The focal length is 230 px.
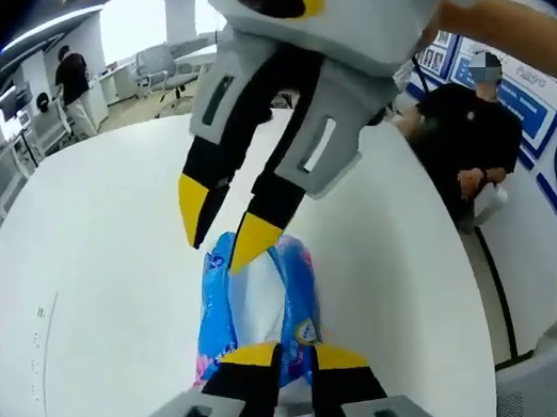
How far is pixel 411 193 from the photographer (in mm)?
297

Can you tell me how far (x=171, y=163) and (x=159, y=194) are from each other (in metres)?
0.07

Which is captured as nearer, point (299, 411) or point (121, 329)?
point (299, 411)

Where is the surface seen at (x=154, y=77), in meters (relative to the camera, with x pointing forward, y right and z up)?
(1.852, -1.344, 1.457)

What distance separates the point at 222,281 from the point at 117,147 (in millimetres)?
455

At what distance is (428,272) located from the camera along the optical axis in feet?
0.68

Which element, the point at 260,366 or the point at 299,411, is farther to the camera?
the point at 299,411

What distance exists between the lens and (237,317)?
132 mm

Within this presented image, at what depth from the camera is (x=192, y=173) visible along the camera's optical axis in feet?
0.38

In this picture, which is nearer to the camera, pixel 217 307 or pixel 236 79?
pixel 236 79

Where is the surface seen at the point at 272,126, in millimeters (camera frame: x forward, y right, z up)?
(413, -13, 158)

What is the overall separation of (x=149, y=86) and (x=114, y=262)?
8.378 ft

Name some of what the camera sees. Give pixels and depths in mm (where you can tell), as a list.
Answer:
- blue soft pack (256, 301): 137 mm
- white table (83, 282)

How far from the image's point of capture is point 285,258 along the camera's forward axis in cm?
15.8

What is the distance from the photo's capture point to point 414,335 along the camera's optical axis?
0.16 m

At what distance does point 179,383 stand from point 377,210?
0.961ft

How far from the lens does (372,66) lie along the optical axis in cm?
6.7

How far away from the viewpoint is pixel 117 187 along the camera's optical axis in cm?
30.9
